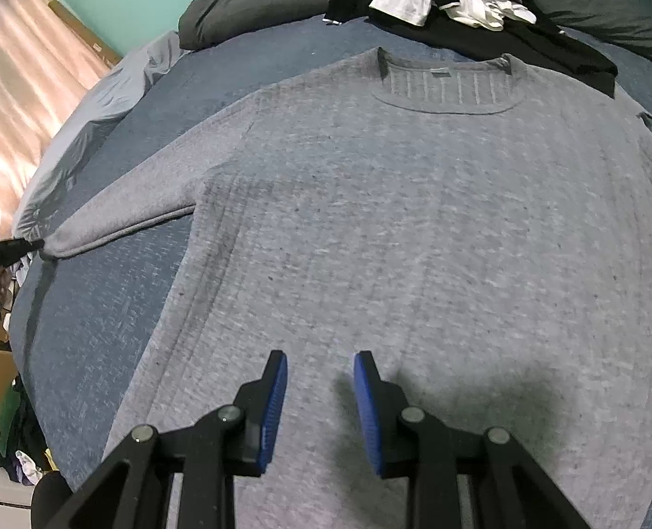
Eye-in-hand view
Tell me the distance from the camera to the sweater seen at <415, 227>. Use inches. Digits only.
7.8
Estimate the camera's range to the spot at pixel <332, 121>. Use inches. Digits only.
11.3
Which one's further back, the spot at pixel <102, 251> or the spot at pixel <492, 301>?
spot at pixel <102, 251>
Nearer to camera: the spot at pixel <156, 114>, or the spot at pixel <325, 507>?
spot at pixel <325, 507>
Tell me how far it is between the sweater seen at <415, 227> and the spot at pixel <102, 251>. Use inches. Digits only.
17.2
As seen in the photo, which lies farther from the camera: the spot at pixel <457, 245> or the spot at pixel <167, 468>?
spot at pixel <457, 245>
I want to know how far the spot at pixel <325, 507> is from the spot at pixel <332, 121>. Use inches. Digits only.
13.4
